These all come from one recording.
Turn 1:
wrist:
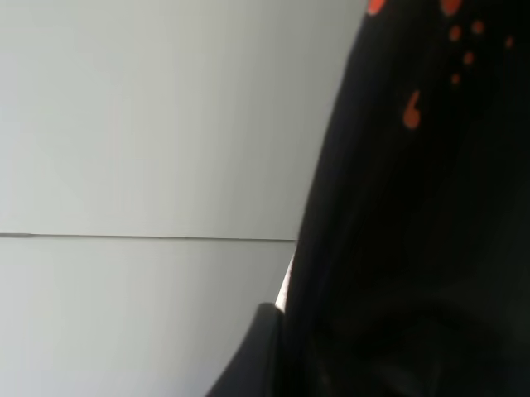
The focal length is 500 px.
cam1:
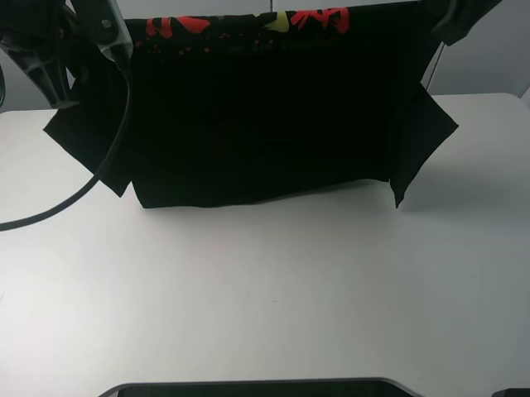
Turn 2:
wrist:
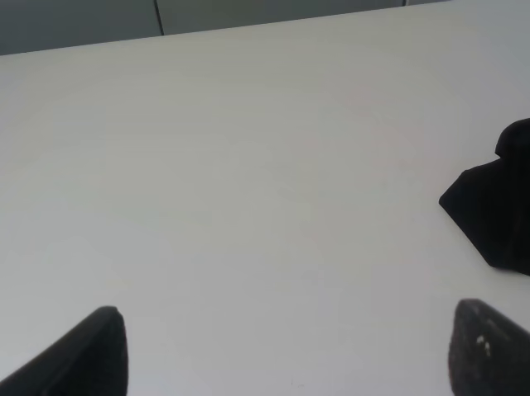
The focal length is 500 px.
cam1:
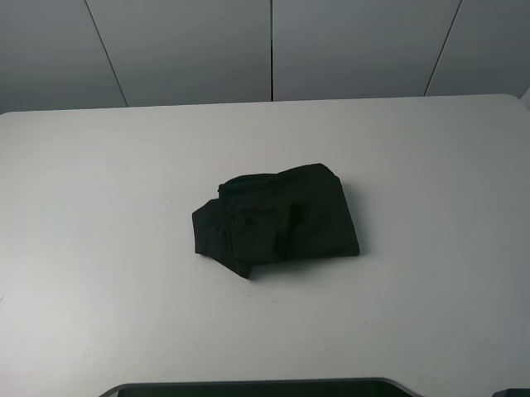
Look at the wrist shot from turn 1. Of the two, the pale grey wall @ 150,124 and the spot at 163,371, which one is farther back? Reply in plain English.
The spot at 163,371 lies farther out.
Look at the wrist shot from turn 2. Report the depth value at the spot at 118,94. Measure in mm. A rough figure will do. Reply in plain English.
Approximately 578 mm.
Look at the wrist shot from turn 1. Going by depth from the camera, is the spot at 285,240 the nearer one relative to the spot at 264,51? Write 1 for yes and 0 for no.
0
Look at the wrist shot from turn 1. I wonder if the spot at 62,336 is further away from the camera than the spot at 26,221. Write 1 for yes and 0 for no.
1
